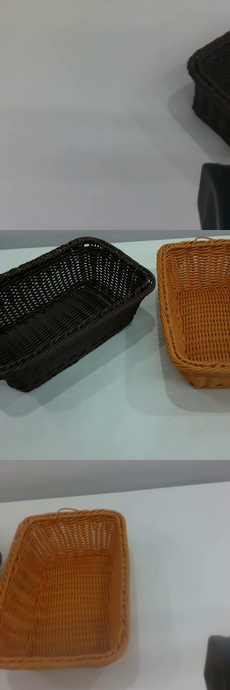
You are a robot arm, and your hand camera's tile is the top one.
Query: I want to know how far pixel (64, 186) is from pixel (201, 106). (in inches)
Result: ~9.3 inches.
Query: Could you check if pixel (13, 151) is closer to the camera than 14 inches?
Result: No.
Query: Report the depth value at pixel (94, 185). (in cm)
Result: ~43.2 centimeters.
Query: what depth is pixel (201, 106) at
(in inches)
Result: ~18.1 inches.
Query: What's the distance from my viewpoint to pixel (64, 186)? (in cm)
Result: ~43.1 centimeters.
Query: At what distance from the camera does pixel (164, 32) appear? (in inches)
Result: ~23.8 inches.
